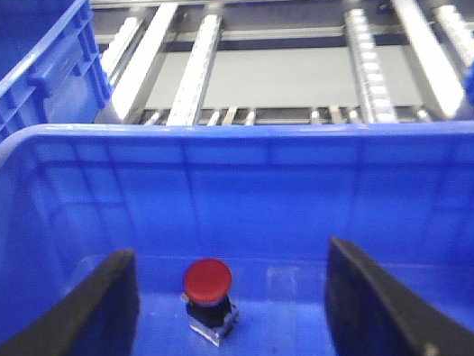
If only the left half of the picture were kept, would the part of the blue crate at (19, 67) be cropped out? no
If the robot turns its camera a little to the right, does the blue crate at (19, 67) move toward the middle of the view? no
